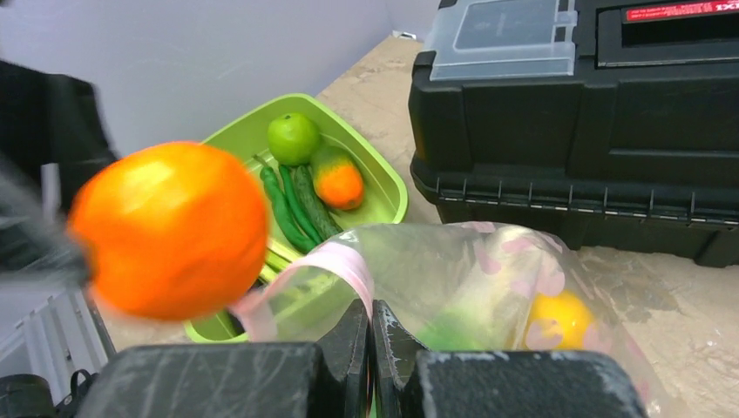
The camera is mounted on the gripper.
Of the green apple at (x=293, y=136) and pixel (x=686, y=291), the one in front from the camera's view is pixel (x=686, y=291).
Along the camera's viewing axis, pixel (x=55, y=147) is 8.3 inches out.
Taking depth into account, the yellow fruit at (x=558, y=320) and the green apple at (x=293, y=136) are 16.6 inches apart.
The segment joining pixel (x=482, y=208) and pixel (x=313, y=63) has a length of 19.6 inches.
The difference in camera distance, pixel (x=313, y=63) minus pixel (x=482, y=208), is 13.8 inches.
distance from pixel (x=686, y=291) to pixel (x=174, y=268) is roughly 16.5 inches
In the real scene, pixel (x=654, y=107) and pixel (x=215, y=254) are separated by 10.8 inches, point to point.
